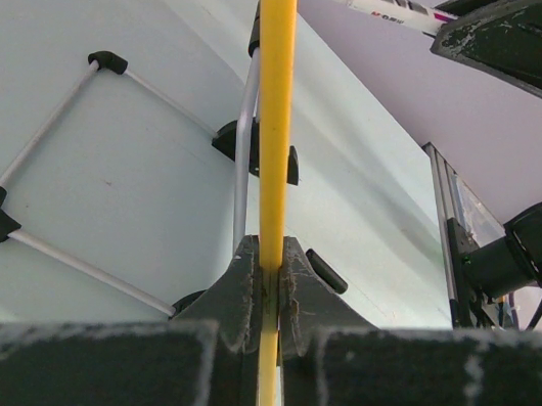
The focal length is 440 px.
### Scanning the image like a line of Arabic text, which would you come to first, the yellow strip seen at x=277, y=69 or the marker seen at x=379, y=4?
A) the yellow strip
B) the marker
B

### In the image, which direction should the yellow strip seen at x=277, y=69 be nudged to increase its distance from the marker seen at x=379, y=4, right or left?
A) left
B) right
A

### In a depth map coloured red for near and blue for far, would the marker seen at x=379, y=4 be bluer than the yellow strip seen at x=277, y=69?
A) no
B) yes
B

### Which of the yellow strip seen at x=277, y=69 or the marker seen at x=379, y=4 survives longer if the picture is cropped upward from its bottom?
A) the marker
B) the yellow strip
A

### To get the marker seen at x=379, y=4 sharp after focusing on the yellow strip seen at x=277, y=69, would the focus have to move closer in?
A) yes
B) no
B

